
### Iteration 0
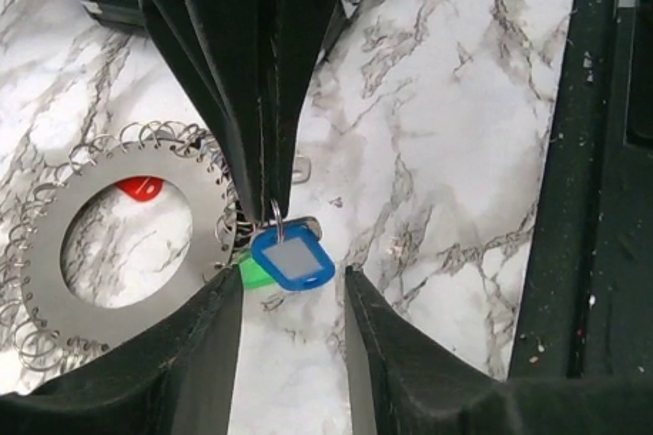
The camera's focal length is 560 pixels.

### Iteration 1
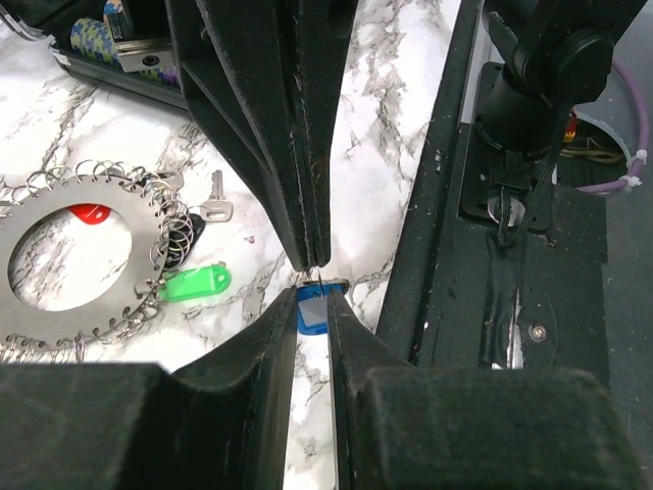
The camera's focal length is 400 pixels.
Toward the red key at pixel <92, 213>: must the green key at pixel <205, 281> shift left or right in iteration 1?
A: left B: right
A: left
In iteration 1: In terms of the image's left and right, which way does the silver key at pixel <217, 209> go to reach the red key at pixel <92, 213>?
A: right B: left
B: left
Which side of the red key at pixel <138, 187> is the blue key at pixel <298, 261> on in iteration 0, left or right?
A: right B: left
A: right
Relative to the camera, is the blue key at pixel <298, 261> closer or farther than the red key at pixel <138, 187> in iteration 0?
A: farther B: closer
B: closer
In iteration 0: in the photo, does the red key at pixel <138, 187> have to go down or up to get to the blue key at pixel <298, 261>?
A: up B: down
B: down
